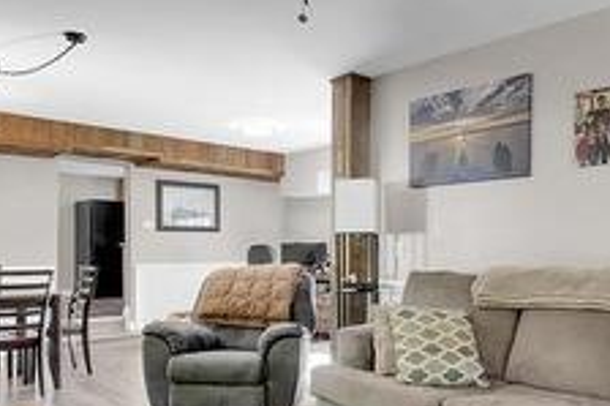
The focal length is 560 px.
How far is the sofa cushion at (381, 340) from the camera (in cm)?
294.1
